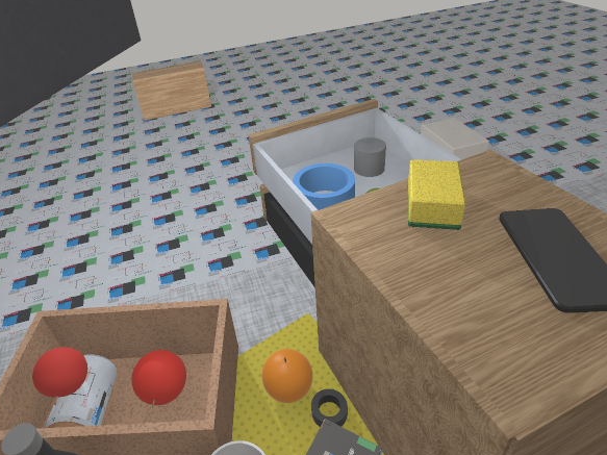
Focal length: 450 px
(1) I'm checking: the phone at (565,262) further than 30in from the camera?
Solution: No
(2) farther from camera: pixel (331,390) than the sponge at (435,195)?
Solution: Yes
(3) Which is nearer in depth, pixel (227,419) or pixel (270,244)?
Solution: Pixel (227,419).
